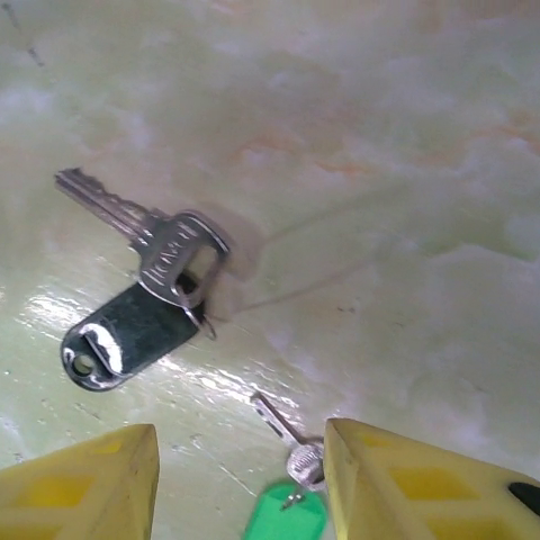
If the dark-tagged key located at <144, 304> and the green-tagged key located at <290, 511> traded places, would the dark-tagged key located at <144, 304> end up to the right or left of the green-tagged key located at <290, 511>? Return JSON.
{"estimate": "right"}
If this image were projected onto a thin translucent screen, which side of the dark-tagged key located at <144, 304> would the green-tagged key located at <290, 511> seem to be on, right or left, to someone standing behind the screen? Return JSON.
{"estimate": "left"}
